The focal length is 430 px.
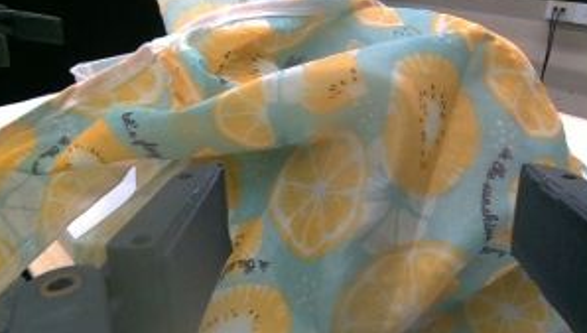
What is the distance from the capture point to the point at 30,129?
0.580 feet

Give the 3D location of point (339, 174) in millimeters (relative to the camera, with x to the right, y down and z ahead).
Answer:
(16, 3, 143)

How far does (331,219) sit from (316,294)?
1.01 inches

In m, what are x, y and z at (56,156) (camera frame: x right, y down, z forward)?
(-0.092, -0.004, 0.176)

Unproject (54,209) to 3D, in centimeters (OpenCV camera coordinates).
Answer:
(-10.0, 1.8, 19.0)

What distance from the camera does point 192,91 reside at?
0.160 metres

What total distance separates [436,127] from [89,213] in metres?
0.331

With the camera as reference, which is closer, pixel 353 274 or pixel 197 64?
pixel 353 274

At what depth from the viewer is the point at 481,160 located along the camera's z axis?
14.5cm

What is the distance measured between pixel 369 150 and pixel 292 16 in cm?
7.2

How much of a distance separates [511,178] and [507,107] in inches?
1.02

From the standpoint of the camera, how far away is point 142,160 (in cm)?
16.5

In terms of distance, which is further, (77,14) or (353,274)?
(77,14)

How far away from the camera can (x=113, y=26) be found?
3.863ft

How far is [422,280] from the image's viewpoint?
137 millimetres

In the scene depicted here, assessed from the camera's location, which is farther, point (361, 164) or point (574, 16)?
point (574, 16)

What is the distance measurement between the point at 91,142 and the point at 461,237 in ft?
0.444

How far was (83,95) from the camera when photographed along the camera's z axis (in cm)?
17.5

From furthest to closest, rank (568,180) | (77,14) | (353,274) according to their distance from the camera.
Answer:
(77,14)
(353,274)
(568,180)

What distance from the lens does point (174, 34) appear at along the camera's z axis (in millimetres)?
170

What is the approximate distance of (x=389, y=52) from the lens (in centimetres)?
13.6

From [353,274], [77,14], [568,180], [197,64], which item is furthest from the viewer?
[77,14]

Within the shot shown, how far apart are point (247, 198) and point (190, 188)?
83mm
